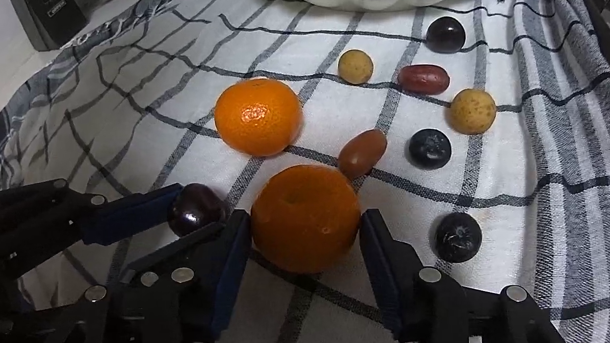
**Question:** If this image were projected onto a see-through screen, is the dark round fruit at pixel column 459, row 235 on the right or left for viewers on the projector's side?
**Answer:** Right.

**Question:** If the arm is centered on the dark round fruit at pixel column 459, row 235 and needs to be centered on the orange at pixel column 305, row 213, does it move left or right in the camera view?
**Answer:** Left.

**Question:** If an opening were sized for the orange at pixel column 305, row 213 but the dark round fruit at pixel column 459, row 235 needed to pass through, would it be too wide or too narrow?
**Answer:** Too wide.

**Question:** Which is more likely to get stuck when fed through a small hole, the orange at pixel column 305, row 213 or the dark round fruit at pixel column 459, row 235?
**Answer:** The orange.

